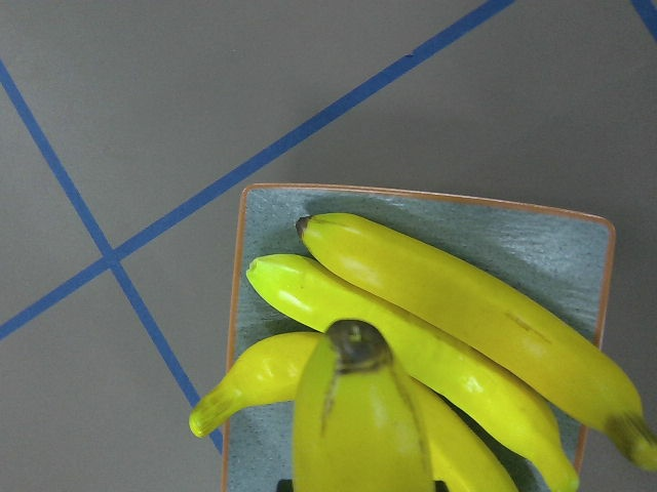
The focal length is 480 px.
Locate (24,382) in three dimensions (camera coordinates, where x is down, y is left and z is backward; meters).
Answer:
(0.115, 0.259, -0.403)

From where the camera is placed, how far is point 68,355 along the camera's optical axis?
1.287ft

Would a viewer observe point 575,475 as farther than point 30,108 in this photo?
No

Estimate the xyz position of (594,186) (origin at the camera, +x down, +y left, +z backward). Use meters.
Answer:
(-0.040, -0.172, -0.308)

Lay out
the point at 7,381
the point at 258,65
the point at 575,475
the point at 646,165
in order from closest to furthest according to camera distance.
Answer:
the point at 575,475 < the point at 646,165 < the point at 258,65 < the point at 7,381

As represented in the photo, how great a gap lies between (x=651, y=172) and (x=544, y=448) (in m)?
0.186

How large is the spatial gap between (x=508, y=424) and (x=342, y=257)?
0.126 meters

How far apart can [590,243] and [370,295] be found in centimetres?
12.1

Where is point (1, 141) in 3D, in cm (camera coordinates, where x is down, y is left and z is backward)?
(-8.6, 26.4, -38.3)

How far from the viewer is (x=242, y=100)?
0.344m

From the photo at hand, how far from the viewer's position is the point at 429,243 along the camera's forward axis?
28.7 centimetres

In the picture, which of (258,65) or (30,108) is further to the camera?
(30,108)

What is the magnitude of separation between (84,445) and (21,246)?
17.4 centimetres

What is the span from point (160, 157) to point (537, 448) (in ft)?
1.026

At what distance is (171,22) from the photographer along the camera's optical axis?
34.7 centimetres

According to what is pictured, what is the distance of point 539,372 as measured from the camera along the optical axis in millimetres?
244

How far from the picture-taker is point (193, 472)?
383 millimetres

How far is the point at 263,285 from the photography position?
0.280m

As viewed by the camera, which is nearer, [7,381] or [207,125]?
[207,125]

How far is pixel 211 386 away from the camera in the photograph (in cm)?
37.2

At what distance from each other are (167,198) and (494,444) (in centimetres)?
27.9

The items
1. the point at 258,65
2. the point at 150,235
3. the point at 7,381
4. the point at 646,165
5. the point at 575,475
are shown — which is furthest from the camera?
the point at 7,381

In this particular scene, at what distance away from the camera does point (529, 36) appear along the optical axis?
30.6 cm
